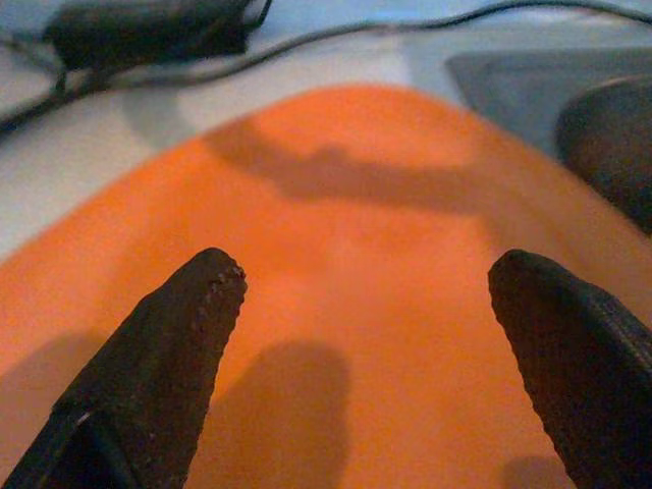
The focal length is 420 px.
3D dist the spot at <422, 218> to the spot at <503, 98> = 14.2 cm.
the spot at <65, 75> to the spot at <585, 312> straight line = 33.7 cm.
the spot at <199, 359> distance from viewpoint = 7.5 cm.
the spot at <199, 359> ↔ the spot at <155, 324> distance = 1.1 cm.
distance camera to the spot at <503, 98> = 26.3 cm.
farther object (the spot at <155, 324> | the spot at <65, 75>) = The spot at <65, 75>.
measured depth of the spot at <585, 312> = 7.1 cm.
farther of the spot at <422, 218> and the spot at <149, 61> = The spot at <149, 61>.
